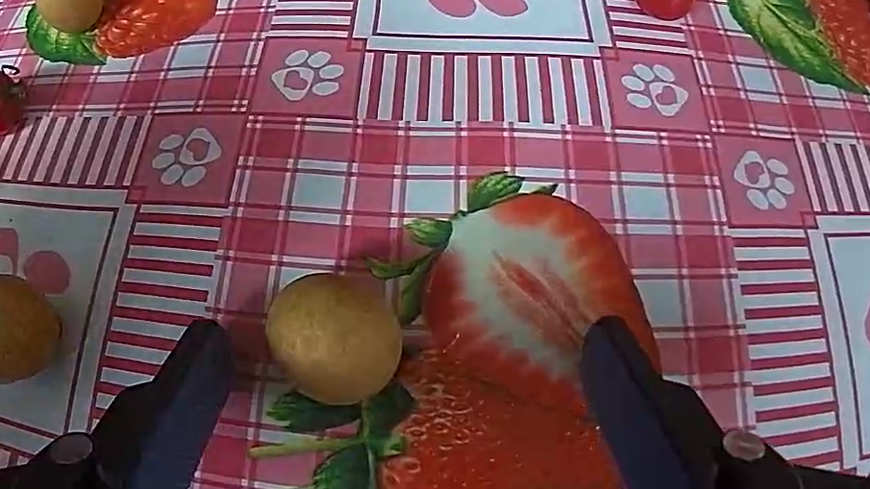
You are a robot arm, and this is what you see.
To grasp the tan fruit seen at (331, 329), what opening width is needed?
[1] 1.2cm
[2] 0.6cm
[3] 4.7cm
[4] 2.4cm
4

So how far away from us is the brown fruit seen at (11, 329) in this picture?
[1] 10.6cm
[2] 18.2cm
1

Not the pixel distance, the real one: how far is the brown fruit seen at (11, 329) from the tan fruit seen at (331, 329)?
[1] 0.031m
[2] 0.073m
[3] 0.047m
2

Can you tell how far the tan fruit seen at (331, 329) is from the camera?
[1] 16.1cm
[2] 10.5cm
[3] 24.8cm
2

